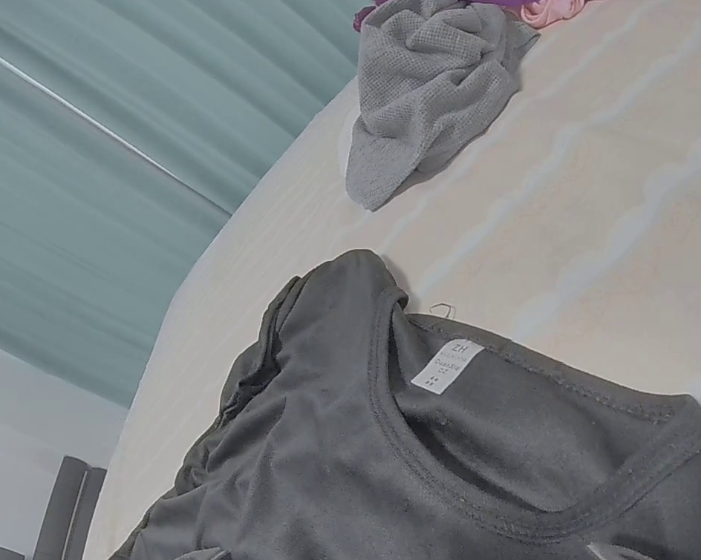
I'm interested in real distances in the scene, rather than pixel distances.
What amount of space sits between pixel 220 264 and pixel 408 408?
0.865 m

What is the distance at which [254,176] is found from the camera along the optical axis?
1.604 metres

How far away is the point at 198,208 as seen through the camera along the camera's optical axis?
1.664 meters

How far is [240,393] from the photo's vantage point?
12.88 inches

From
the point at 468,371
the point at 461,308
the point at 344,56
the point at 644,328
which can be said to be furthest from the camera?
the point at 344,56

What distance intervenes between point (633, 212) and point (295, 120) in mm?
1510

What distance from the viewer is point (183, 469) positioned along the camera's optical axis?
0.351 m

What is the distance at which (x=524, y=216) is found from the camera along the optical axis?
0.661ft

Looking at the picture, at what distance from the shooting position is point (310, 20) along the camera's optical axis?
130.5 cm

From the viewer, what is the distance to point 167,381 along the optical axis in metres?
0.722

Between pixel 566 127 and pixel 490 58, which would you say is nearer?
pixel 566 127

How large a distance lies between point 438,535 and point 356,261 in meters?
0.215

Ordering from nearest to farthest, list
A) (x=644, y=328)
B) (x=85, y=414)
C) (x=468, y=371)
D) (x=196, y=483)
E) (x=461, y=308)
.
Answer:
(x=644, y=328), (x=468, y=371), (x=461, y=308), (x=196, y=483), (x=85, y=414)

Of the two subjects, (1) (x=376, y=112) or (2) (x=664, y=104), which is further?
(1) (x=376, y=112)

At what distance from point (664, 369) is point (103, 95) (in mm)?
1835

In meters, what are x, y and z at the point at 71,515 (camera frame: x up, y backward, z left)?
(-1.215, -1.659, 1.636)

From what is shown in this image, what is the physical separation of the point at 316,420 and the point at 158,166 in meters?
1.641

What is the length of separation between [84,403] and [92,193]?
1.446m

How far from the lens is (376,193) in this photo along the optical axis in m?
0.352

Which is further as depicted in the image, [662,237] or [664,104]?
[664,104]

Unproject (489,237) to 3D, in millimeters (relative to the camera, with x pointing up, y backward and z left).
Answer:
(26, -215, -79)

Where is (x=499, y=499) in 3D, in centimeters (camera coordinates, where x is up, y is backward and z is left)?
(-7.6, -11.4, -5.2)

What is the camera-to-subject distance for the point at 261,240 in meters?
0.691
